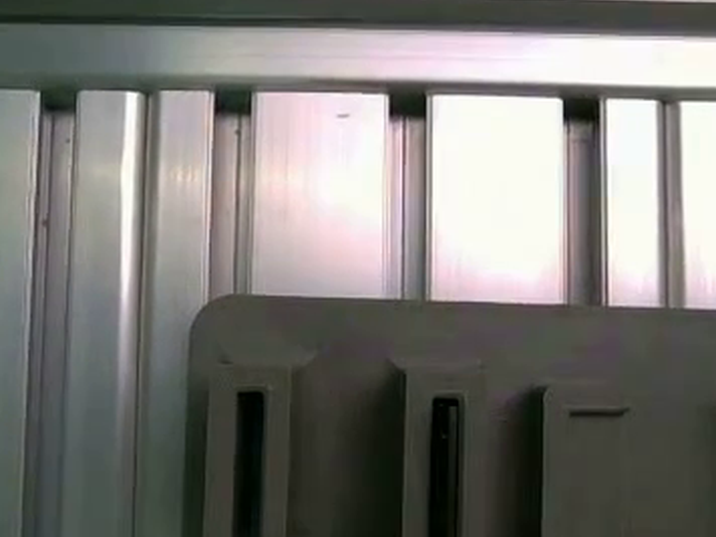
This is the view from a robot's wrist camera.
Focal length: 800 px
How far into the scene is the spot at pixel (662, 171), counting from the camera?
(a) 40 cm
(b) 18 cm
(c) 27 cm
(b)

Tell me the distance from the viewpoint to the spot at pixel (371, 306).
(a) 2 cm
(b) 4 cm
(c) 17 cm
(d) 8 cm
(c)

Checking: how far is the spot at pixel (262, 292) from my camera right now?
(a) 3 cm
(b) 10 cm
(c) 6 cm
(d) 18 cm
(d)

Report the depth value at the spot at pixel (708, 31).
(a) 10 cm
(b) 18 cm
(b)

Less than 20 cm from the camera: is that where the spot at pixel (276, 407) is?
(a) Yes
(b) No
(a)

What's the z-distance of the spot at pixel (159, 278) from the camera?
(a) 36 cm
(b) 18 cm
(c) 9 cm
(b)

